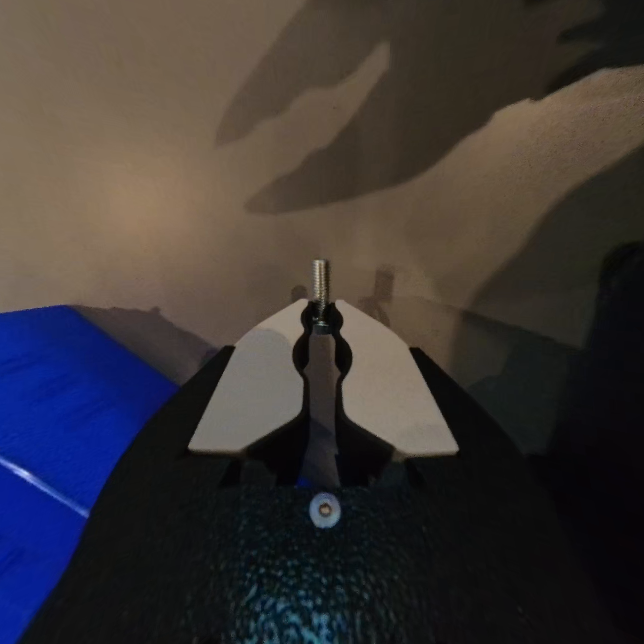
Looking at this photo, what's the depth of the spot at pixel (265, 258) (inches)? Approx. 7.1 in
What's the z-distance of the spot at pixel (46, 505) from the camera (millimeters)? Approx. 254 mm
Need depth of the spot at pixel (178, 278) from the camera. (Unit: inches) Approx. 7.6 in
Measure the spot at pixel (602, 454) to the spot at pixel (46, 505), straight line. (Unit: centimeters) Approx. 44.7 cm
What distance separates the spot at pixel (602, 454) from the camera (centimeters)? Approx. 16.2 cm
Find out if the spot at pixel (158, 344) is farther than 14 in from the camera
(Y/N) N
